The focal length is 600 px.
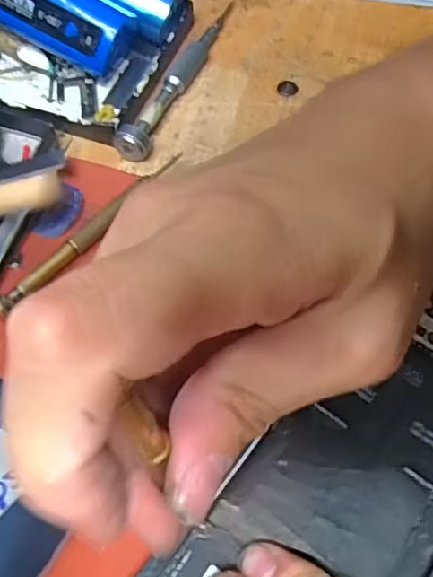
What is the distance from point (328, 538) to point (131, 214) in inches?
4.89

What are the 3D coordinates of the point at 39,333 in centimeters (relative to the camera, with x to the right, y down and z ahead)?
(-2.8, 0.7, 9.6)

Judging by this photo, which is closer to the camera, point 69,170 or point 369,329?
point 369,329

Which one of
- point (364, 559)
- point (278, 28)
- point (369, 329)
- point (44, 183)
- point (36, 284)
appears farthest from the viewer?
point (278, 28)

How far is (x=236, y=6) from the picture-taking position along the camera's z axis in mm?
339

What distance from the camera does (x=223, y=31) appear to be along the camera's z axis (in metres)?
0.33

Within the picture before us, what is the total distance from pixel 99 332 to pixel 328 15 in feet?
0.99

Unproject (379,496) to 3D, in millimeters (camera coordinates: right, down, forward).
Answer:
(52, 66, 207)

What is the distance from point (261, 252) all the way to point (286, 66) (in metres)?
0.23

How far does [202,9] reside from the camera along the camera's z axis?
0.34 m

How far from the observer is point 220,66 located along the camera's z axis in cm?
31.9

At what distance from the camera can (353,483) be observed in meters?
0.21

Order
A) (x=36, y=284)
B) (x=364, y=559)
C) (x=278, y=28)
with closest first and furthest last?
(x=364, y=559)
(x=36, y=284)
(x=278, y=28)

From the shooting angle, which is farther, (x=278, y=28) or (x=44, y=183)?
(x=278, y=28)

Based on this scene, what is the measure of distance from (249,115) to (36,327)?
231mm

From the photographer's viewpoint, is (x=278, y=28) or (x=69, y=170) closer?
(x=69, y=170)

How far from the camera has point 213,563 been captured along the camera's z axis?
199 millimetres

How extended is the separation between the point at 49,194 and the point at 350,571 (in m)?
0.16

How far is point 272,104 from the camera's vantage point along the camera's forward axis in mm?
305

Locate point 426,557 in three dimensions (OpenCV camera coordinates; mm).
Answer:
(64, 81, 199)

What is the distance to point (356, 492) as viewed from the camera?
0.21 meters

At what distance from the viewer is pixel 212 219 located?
0.12m
